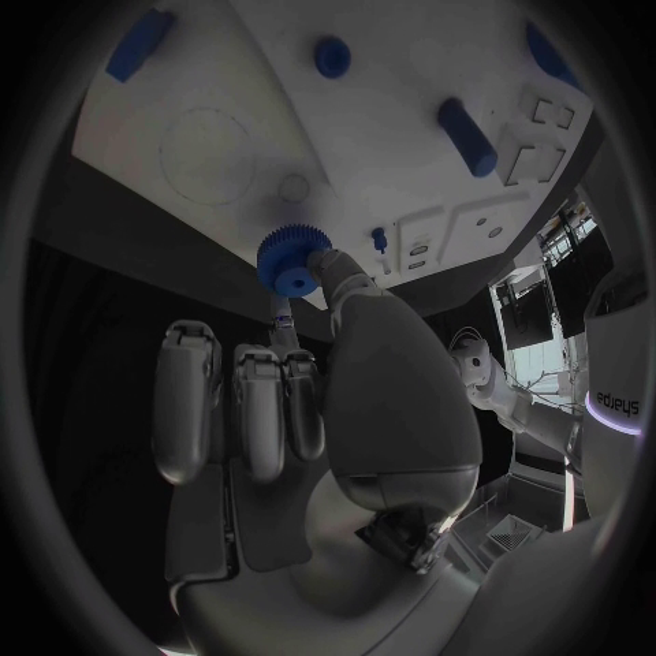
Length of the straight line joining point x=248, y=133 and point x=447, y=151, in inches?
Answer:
4.9 inches
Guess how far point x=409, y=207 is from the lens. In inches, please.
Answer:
5.9 inches
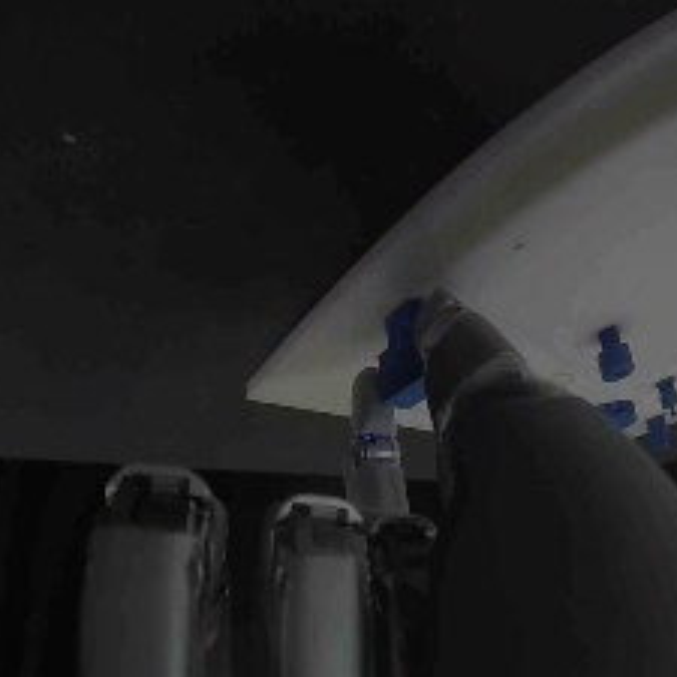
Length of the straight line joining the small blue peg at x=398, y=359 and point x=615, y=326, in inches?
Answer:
3.2 inches
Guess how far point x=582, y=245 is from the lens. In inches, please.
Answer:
3.7 inches
